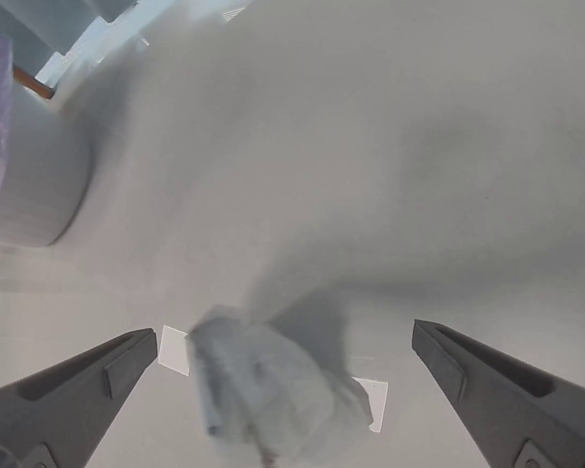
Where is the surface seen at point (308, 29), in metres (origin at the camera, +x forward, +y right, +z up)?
(0.228, 0.017, 0.197)

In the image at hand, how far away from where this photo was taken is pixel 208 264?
8.11 inches

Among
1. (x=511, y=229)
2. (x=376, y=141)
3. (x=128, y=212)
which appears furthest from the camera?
(x=128, y=212)

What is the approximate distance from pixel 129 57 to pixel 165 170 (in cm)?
25.5

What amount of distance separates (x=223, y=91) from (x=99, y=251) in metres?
0.20

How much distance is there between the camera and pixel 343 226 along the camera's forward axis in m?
0.18

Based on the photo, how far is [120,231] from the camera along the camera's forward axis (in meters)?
0.25

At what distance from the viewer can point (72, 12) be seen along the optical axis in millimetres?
344

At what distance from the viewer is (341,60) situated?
8.21 inches

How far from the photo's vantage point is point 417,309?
0.16 meters

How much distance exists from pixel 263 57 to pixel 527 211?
0.836ft

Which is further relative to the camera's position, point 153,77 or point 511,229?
point 153,77

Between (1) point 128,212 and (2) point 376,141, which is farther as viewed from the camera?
(1) point 128,212

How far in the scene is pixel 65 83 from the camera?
408mm

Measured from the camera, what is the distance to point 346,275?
0.17m

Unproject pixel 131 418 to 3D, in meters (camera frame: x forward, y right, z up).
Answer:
(0.196, -0.134, -0.160)

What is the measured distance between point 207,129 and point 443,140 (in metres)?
0.20

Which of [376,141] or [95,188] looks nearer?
[376,141]

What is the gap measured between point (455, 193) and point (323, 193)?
0.09 meters

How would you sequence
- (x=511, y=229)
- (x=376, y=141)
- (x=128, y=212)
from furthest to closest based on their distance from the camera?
(x=128, y=212), (x=376, y=141), (x=511, y=229)

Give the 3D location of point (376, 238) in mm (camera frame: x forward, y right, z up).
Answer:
(172, 53, -3)

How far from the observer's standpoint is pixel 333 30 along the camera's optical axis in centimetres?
21.8

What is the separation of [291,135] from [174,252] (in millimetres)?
134
